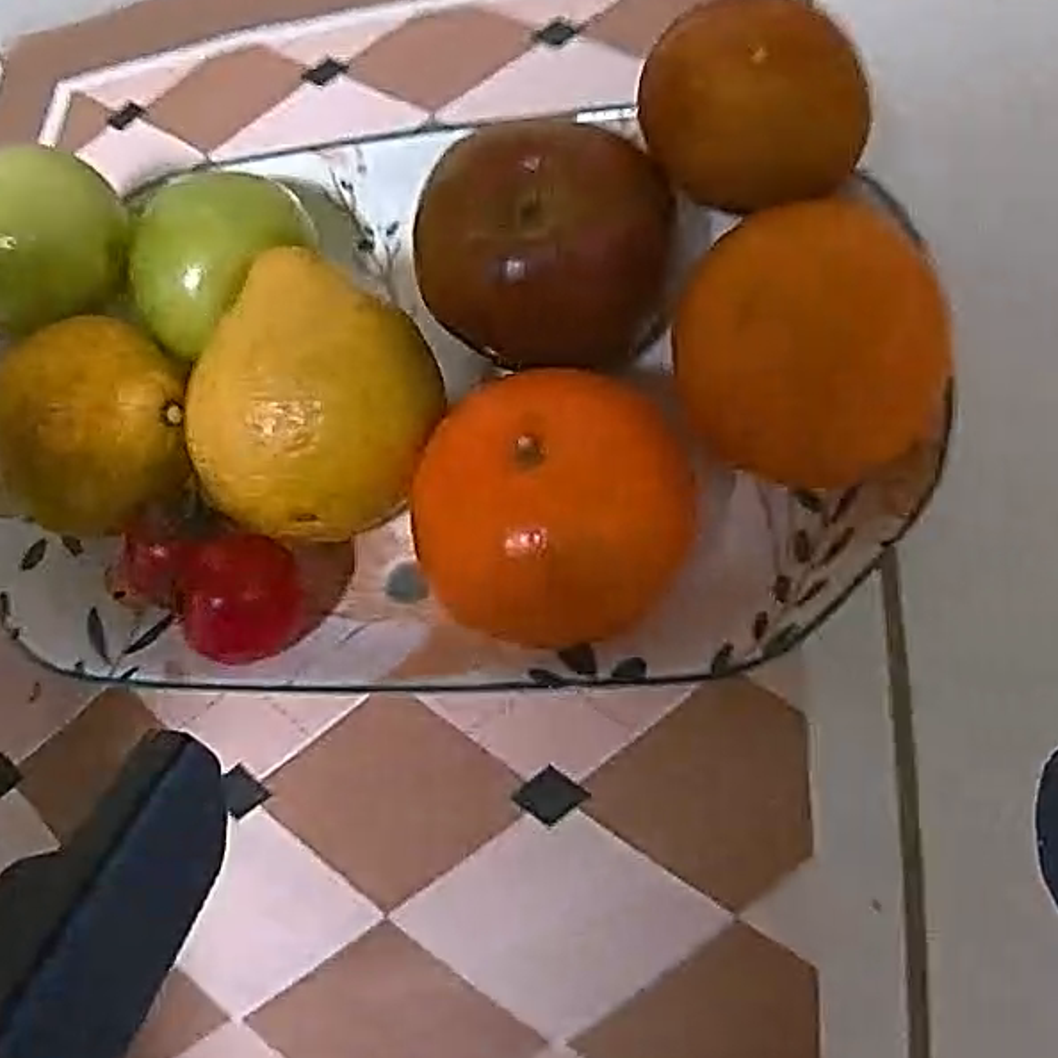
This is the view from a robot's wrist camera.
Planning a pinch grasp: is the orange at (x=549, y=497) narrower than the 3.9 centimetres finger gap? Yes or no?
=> no
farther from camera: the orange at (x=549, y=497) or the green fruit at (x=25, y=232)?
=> the green fruit
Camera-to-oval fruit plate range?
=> 25.4 centimetres
